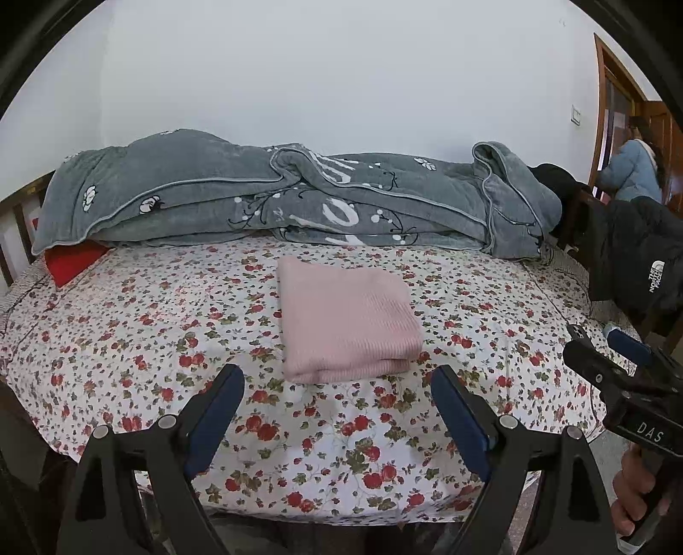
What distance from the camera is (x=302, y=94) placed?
72.3 cm

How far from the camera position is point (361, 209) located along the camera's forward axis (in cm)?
65.5

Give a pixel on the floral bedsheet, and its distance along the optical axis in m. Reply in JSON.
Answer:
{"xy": [149, 333], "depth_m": 0.368}

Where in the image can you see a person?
(636, 170)

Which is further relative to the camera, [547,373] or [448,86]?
[448,86]

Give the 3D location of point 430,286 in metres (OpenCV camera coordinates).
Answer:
(0.204, -0.022, 0.546)

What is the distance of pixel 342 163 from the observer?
0.747m

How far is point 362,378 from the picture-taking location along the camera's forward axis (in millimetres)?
340

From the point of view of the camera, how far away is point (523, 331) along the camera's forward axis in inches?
16.33

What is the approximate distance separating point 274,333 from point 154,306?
26.8 centimetres

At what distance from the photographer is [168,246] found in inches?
25.22

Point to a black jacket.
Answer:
(640, 264)

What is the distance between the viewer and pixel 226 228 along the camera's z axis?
0.637 metres

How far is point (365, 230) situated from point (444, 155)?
564 mm

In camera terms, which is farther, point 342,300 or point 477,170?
point 477,170

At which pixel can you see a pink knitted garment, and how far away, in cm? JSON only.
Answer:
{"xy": [348, 318], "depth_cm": 36.3}

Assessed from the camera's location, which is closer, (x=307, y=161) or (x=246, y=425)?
(x=246, y=425)

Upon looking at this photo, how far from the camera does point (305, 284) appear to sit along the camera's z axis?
43.8 cm

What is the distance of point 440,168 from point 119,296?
3.546 ft

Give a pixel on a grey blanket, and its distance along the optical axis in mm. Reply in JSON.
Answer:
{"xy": [277, 201], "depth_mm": 616}

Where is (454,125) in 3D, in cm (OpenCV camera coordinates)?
(46.7, -67.6, 80.2)

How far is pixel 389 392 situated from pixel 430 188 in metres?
0.592
